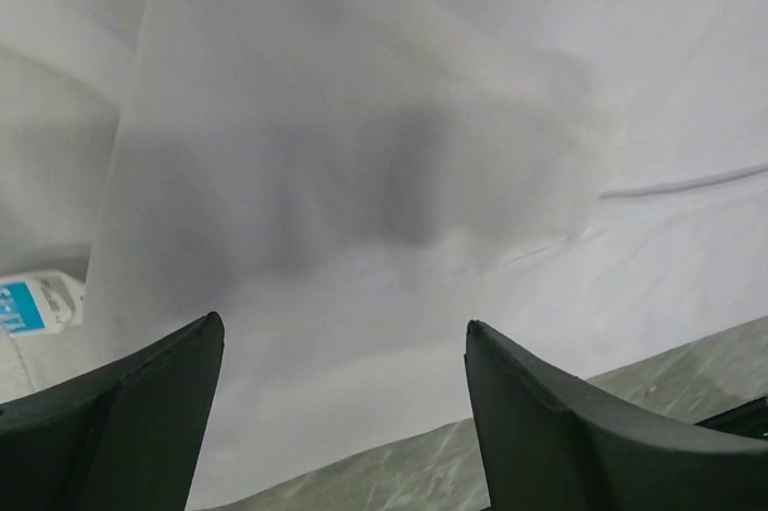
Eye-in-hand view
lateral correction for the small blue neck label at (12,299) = Left.
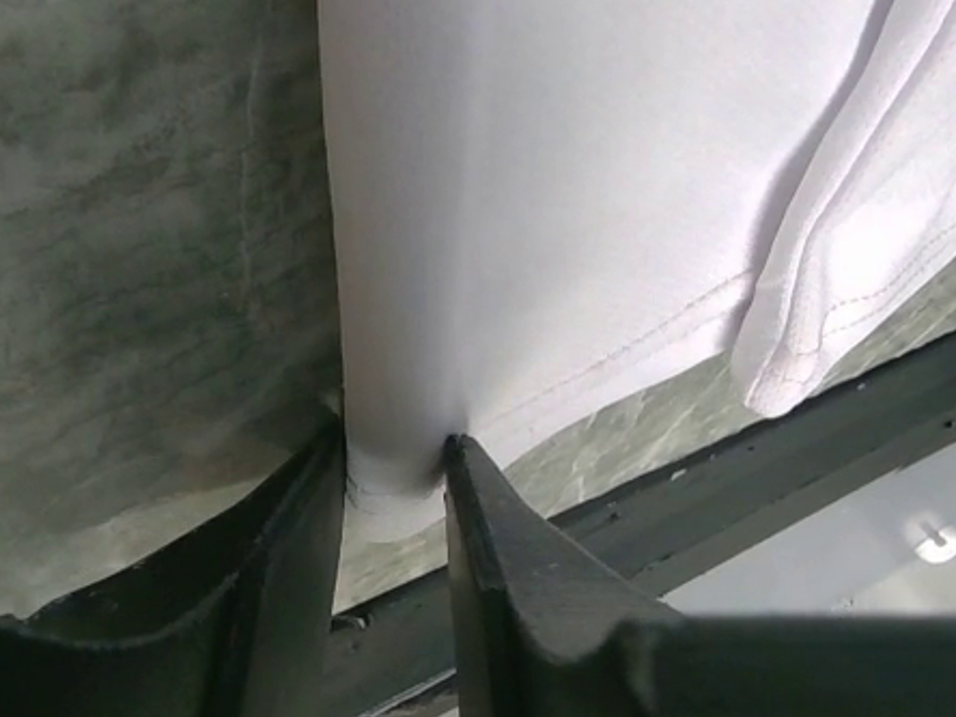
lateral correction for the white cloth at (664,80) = Right.
